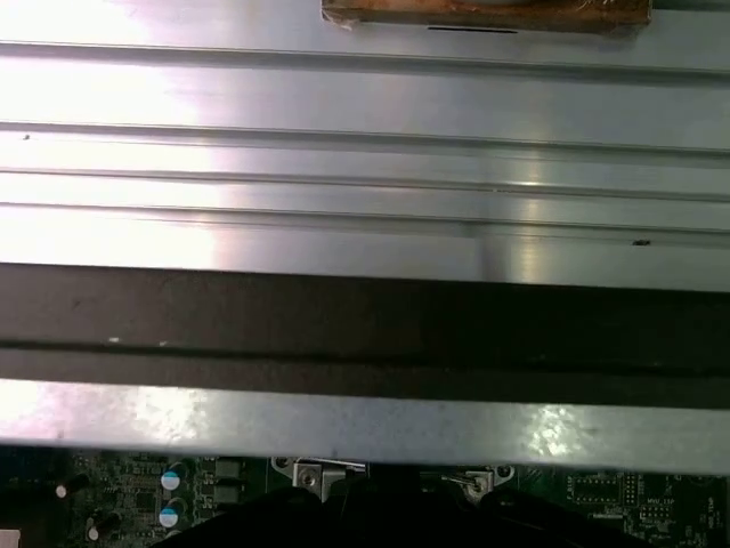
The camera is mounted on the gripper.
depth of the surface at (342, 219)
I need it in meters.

0.229m

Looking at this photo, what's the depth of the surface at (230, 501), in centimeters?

18.7cm

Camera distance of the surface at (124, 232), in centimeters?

22.6cm

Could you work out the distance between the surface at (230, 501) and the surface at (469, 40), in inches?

9.4in

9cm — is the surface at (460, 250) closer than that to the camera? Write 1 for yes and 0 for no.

0

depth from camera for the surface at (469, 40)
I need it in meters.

0.222m

